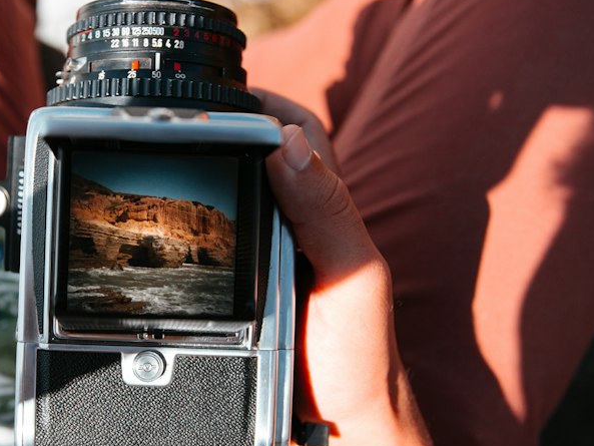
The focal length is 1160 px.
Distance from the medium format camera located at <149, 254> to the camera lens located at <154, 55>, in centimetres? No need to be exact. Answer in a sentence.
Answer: From the camera lens located at <154, 55> to the medium format camera located at <149, 254> it is 8 centimetres.
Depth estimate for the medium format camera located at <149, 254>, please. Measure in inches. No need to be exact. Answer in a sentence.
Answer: From the viewpoint of this photo, the medium format camera located at <149, 254> is 17 inches away.
